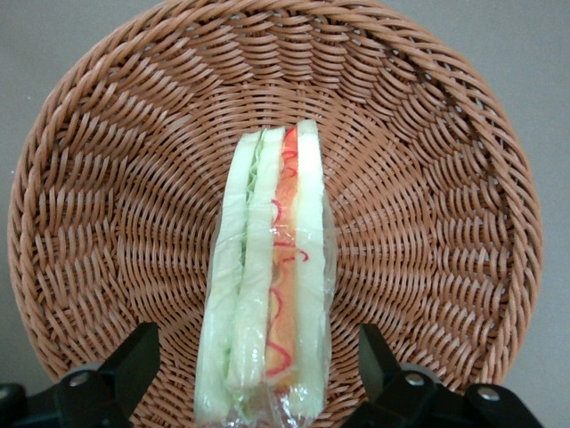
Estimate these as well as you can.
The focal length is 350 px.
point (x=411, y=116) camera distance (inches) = 7.8
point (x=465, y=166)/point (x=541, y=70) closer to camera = point (x=465, y=166)
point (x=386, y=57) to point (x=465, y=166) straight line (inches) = 2.9
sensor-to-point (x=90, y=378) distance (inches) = 4.2
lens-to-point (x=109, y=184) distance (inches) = 8.9
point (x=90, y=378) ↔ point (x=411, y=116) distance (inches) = 7.7
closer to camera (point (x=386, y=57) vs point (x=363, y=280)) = point (x=386, y=57)
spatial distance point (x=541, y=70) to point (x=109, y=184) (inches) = 11.4
